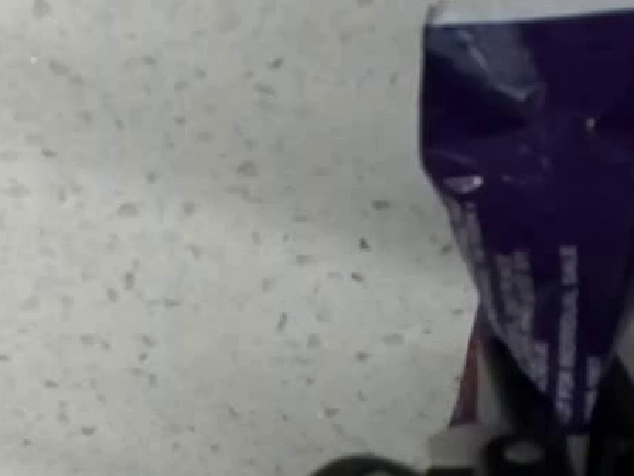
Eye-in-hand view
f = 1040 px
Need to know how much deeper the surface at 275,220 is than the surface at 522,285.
5.2cm
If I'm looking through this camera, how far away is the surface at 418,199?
18.7cm
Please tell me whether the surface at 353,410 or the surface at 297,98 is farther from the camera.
The surface at 353,410
